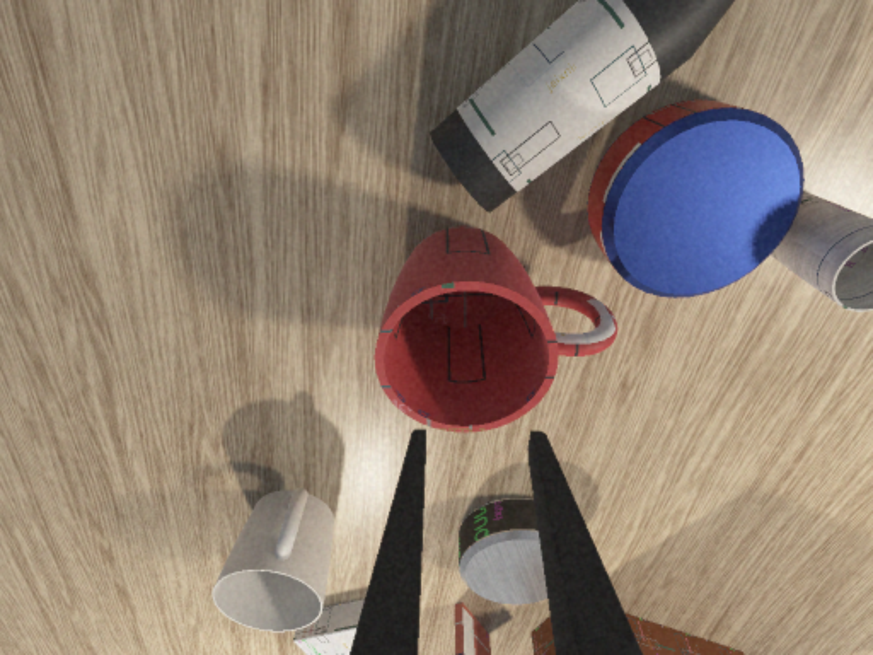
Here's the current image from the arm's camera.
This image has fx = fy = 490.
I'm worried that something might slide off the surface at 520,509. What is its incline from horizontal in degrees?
90 deg

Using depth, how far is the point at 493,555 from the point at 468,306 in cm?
18 cm

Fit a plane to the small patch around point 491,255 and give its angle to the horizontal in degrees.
86 deg

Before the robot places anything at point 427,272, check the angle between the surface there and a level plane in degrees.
88 deg

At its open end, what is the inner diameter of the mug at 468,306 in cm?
7 cm

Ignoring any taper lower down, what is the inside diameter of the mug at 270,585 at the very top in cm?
7 cm

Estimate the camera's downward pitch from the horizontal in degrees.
59 deg

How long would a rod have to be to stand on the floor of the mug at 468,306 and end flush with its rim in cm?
8 cm

